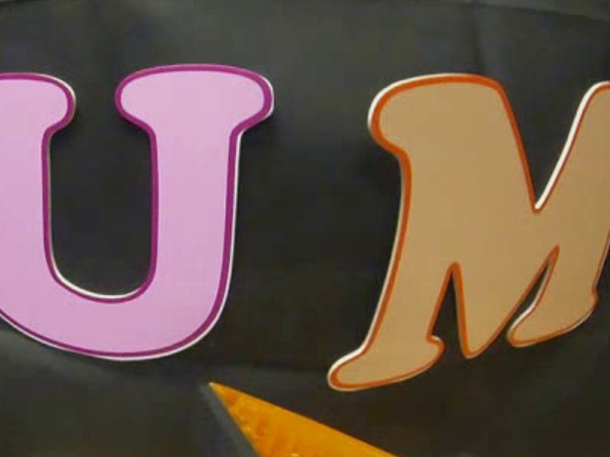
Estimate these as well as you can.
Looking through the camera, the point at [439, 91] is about 13.0 in away.
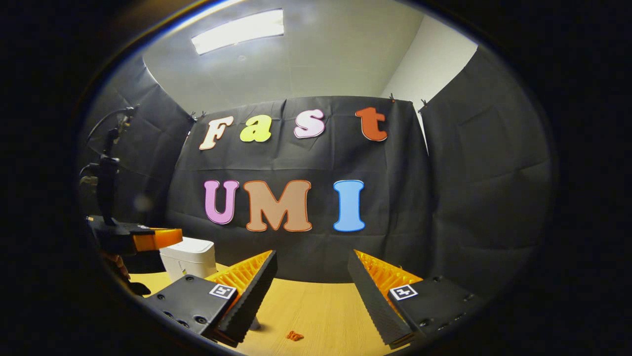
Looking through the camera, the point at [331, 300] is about 22.0 in away.
